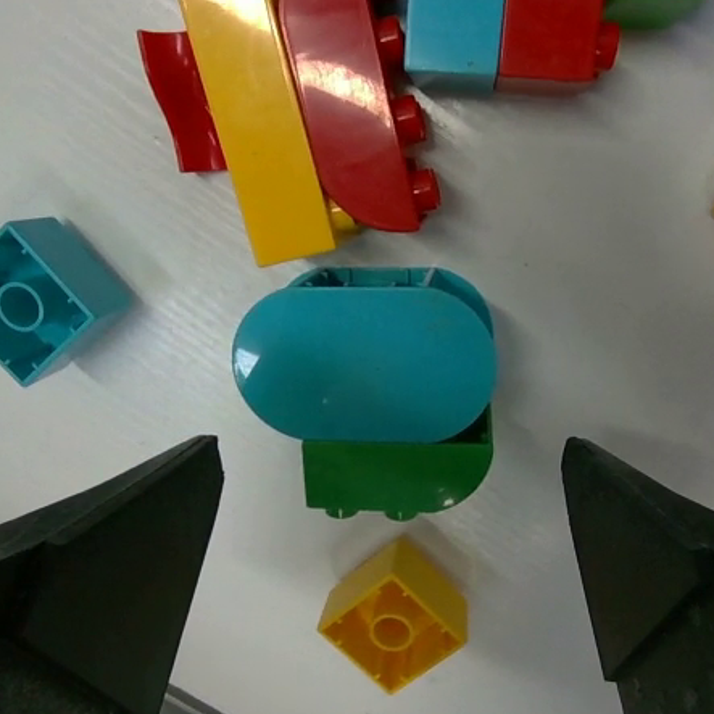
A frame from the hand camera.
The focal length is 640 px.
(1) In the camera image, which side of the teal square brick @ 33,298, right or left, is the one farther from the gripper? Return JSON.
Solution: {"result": "left"}
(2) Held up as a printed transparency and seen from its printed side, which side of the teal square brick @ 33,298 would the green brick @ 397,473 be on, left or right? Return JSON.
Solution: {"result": "right"}
